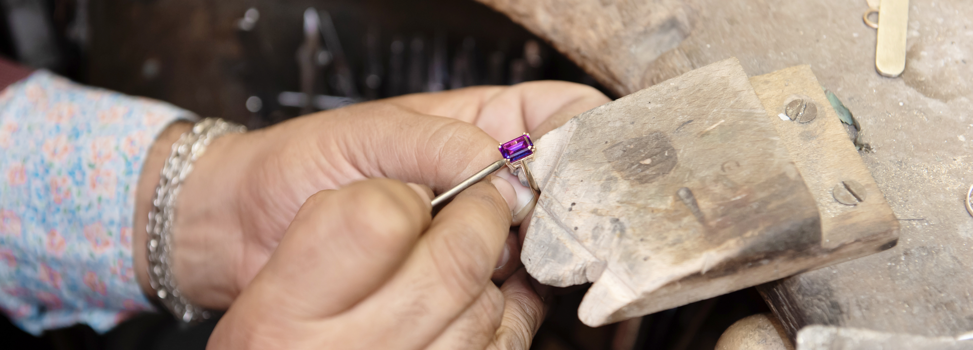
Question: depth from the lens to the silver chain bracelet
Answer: The silver chain bracelet sits about 21.3 centimeters away.

